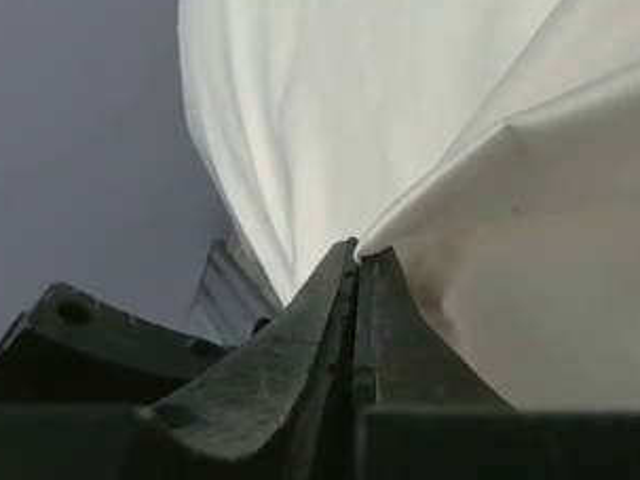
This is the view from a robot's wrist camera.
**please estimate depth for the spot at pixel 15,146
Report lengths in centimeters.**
76.9 cm.

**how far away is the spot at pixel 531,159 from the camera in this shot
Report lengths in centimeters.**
15.8 cm.

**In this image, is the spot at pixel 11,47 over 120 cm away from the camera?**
No.

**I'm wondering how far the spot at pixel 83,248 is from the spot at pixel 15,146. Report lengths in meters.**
0.121 m.

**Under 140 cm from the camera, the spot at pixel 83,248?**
Yes.

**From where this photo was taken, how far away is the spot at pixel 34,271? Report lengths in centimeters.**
82.4 cm.

